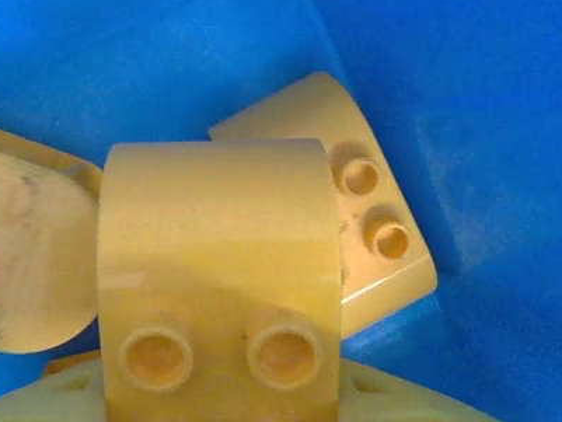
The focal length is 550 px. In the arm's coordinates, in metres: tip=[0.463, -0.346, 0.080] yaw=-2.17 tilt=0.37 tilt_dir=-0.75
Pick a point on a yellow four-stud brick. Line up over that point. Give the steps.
Yellow four-stud brick: pixel (220, 271)
Spot straight below the gripper: (219, 394)
Offset right in the picture ≈ -0.001 m
Offset up in the picture ≈ 0.027 m
Picture right, in the arm's axes = (cos(yaw), sin(yaw)) = (cos(-2.17), sin(-2.17)) = (-0.564, -0.826)
Picture up, in the arm's axes = (-sin(yaw), cos(yaw)) = (0.826, -0.564)
Move = offset right × picture right + offset up × picture up = -0.001 × (-0.564, -0.826) + 0.027 × (0.826, -0.564) = (0.023, -0.014) m
Target = tip + move = (0.463, -0.346) + (0.023, -0.014) = (0.486, -0.360) m
Length of the move = √(0.023² + (-0.014)²) = 0.027 m
Lined up before moving (within 0.02 m)? 0.027 ≥ 0.02, so no
